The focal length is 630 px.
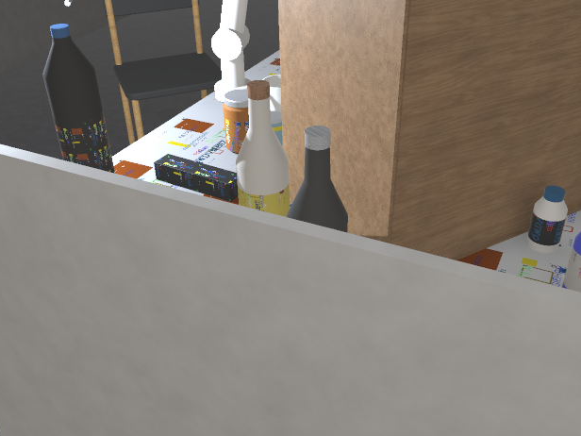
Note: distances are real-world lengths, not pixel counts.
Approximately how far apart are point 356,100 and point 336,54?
0.243 feet

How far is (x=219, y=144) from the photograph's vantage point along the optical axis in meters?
1.380

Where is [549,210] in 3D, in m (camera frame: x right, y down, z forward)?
(0.402, -0.011, 0.987)

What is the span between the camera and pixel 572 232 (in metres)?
1.071

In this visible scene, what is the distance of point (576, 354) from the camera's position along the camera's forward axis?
0.552 meters

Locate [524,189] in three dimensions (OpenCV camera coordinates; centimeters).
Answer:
(37.4, -4.6, 101.5)

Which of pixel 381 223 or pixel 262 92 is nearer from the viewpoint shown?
pixel 262 92

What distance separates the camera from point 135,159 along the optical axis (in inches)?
52.42

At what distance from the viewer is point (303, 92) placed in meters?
1.008

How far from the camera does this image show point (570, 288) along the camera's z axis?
919 millimetres

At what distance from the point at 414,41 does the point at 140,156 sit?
750 millimetres

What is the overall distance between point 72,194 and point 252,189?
24.9 centimetres

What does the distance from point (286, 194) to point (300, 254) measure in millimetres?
292

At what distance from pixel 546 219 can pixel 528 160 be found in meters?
0.096

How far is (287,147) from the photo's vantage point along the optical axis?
43.94 inches

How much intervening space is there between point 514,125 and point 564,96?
0.328ft

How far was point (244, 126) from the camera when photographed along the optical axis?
1.299 meters

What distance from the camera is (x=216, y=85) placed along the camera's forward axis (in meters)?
1.582

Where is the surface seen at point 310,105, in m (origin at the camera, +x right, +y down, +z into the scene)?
(0.032, -0.177, 0.997)
